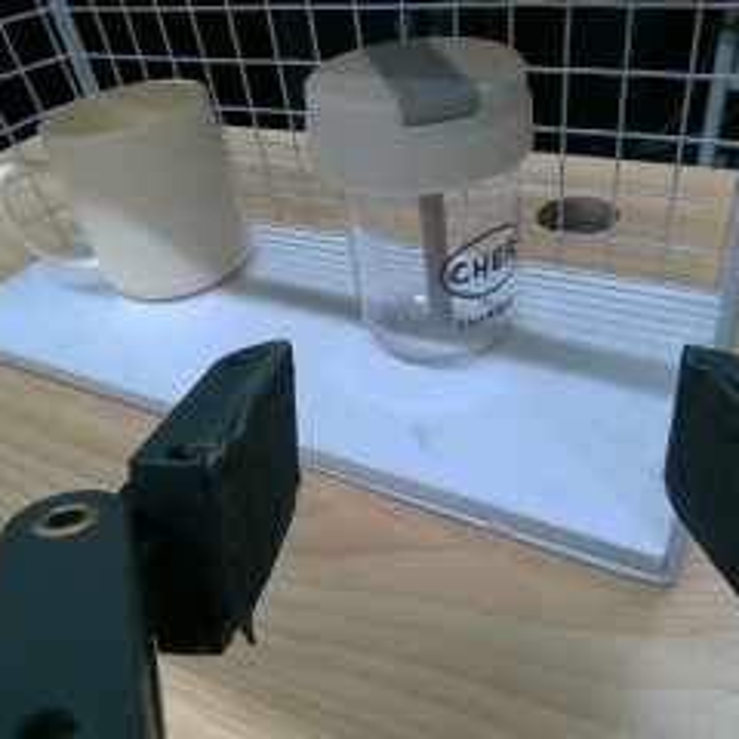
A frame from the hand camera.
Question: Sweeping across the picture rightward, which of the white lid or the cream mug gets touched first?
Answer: the cream mug

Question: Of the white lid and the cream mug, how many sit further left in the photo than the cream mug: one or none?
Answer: none

